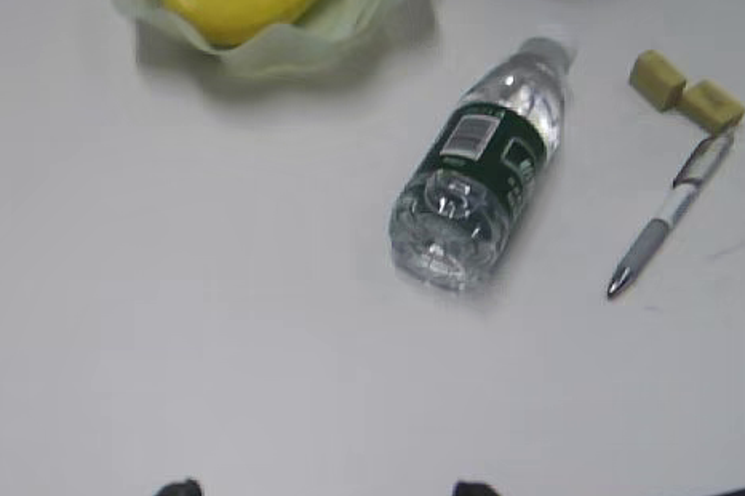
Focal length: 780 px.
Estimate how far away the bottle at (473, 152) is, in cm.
40.1
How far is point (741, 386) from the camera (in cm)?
37.7
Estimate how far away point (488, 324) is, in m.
0.40
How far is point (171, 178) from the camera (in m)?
0.46
